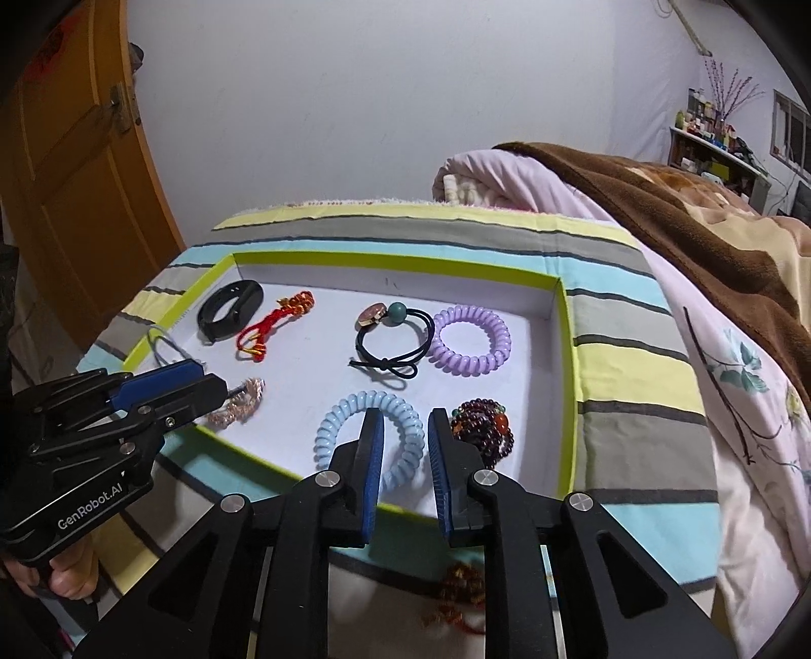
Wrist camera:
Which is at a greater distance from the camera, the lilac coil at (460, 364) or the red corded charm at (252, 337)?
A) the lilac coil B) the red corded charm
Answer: B
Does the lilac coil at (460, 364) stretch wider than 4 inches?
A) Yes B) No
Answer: B
